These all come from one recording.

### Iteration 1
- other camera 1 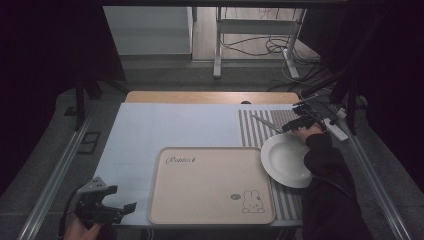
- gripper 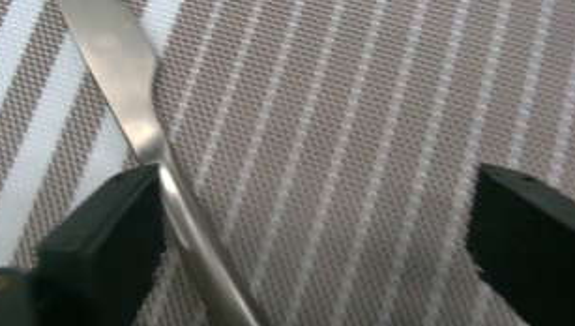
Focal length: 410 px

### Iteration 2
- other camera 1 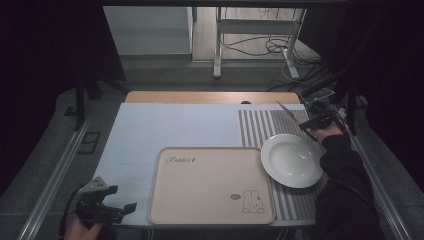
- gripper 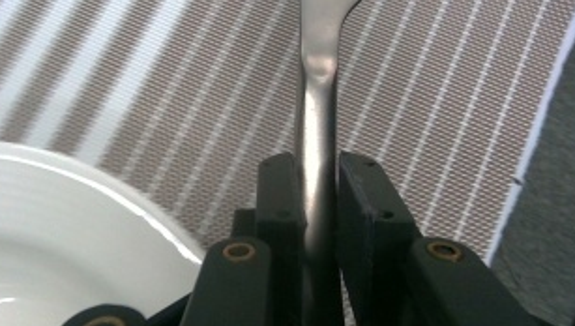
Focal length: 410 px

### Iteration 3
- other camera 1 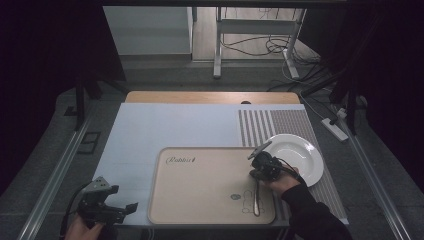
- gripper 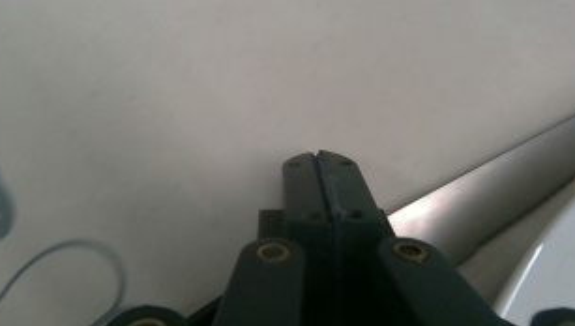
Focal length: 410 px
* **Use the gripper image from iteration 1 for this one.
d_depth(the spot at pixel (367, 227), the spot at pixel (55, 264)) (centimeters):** 6.0
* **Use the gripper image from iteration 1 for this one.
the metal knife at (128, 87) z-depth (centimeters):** 12.9
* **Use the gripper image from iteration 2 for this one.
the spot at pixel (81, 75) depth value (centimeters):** 17.0
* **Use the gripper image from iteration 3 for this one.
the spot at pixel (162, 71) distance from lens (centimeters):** 11.4
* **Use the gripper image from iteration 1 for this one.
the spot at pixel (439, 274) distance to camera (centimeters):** 12.0
